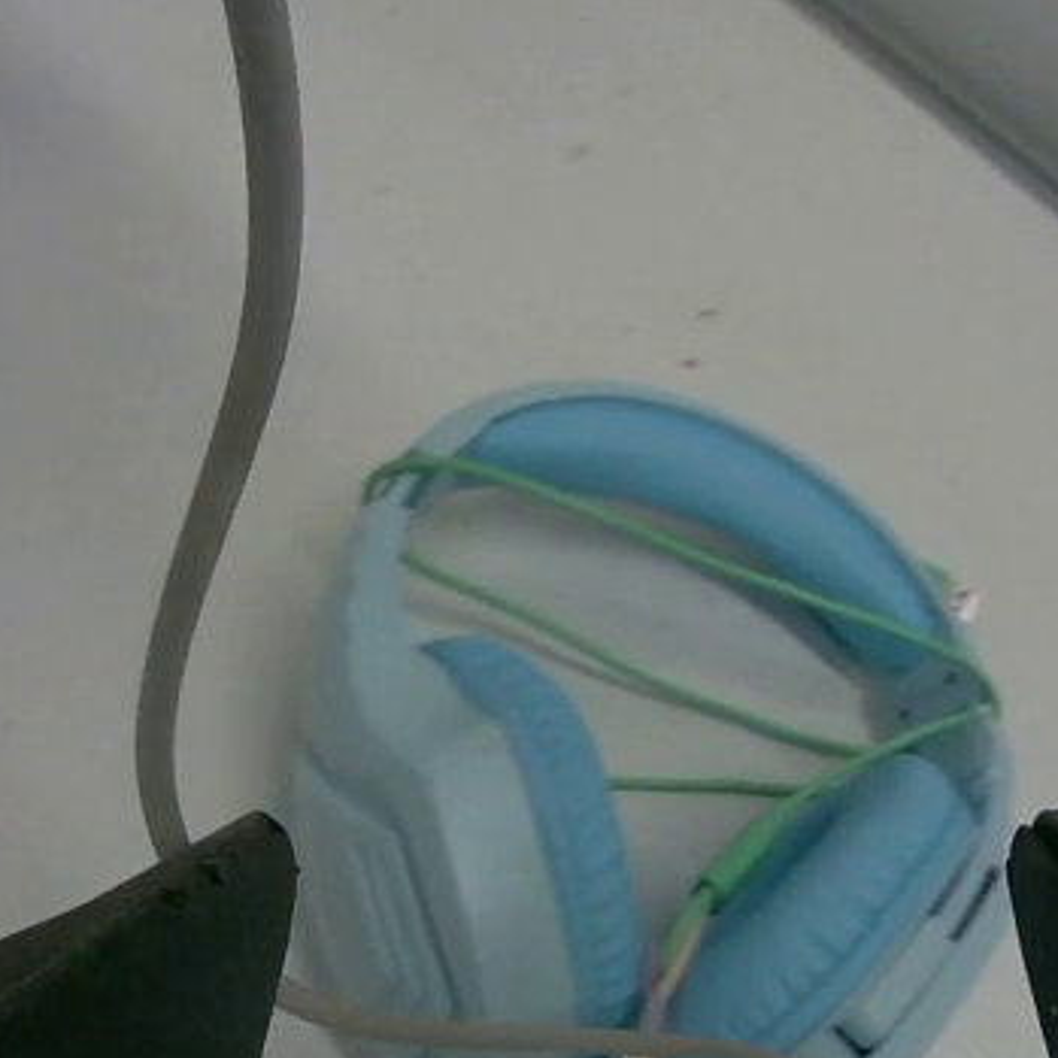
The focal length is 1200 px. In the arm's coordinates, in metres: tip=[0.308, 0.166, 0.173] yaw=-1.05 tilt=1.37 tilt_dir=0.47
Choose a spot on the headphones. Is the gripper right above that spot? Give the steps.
Headphones: pixel (453, 816)
Spot straight below the gripper: (521, 1033)
Error right in the image ≈ -0.018 m
Error up in the image ≈ 0.039 m
Image right, in the arm's axes = (cos(yaw), sin(yaw)) = (cos(-1.05), sin(-1.05)) = (0.498, -0.867)
Image up, in the arm's axes = (-sin(yaw), cos(yaw)) = (0.867, 0.498)
Move = error right × image right + error up × image up = -0.018 × (0.498, -0.867) + 0.039 × (0.867, 0.498) = (0.025, 0.035) m
Target = tip + move = (0.308, 0.166) + (0.025, 0.035) = (0.333, 0.201) m
Distance to move = √(0.025² + 0.035²) = 0.043 m
Lined up (within 0.02 m)? 0.043 ≥ 0.02, so no
